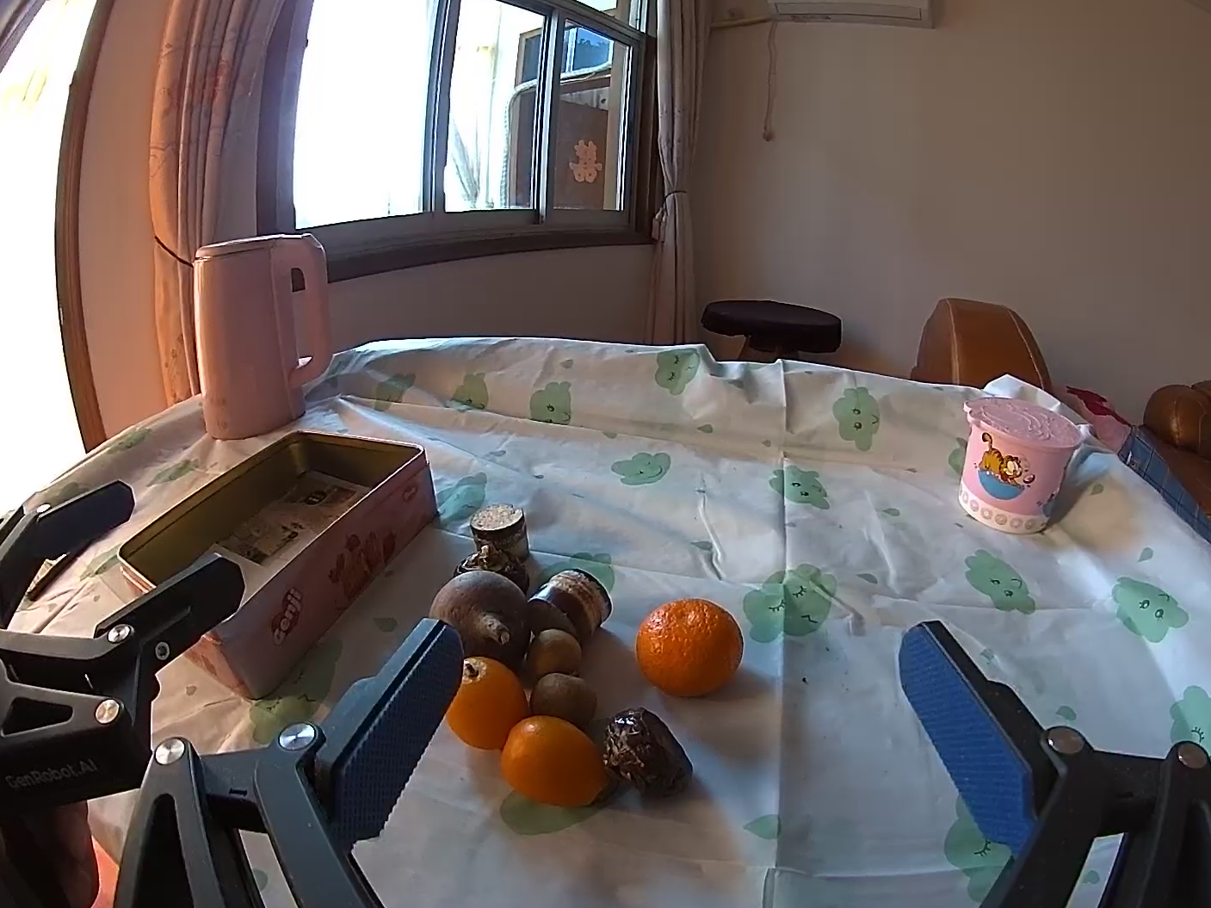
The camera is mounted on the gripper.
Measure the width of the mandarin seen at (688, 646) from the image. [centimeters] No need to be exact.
~5 centimeters
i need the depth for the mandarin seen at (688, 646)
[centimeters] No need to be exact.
~21 centimeters
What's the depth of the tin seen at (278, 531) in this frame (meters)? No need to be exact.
~0.30 meters
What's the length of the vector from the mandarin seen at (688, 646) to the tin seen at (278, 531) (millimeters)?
~304 millimeters
